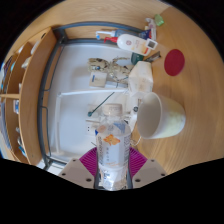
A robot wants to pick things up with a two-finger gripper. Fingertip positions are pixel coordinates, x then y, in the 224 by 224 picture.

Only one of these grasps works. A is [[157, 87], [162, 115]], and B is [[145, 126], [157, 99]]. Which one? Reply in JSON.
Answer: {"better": "A", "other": "finger_hits_object"}

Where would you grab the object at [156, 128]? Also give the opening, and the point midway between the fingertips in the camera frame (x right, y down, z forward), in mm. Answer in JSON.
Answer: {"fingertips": [[165, 141], [168, 92]], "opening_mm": 90, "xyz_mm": [98, 9, 131]}

